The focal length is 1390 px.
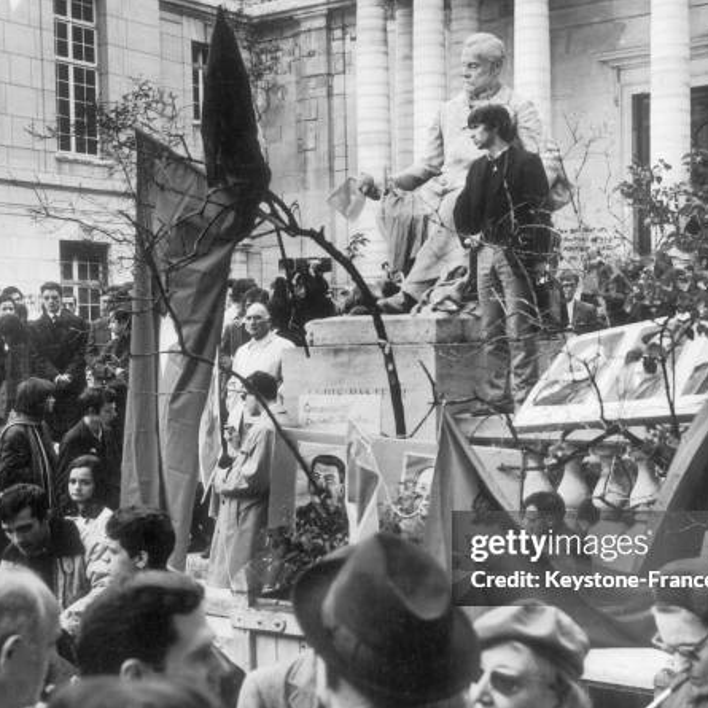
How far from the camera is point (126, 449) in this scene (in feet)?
24.2

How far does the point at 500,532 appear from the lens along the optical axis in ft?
18.0

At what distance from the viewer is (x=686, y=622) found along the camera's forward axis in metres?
3.97

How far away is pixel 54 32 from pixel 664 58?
1208cm

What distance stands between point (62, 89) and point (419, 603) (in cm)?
2602

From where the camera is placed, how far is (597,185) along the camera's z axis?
30.8 metres

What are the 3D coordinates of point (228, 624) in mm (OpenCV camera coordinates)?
(-716, 1541, 7888)

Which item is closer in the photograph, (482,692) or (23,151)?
(482,692)

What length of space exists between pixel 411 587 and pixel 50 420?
9813mm

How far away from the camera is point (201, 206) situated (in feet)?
24.2

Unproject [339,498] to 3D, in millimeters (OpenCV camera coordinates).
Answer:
(-73, 742, 7110)

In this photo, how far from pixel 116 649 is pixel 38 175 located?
24.2m

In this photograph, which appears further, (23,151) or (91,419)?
(23,151)

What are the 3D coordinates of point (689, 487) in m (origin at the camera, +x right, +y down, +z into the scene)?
(1.31, 0.52, 5.39)

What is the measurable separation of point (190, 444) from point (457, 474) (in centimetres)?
201

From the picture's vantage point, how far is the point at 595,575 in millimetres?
5236

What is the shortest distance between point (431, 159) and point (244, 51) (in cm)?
2658

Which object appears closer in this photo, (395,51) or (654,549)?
(654,549)

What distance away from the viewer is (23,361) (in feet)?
46.0

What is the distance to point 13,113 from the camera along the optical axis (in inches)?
1047

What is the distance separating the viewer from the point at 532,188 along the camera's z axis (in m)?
9.05

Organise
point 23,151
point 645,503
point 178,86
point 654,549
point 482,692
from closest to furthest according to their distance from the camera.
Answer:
1. point 482,692
2. point 654,549
3. point 645,503
4. point 23,151
5. point 178,86

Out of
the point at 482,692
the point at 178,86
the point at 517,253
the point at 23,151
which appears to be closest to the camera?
the point at 482,692
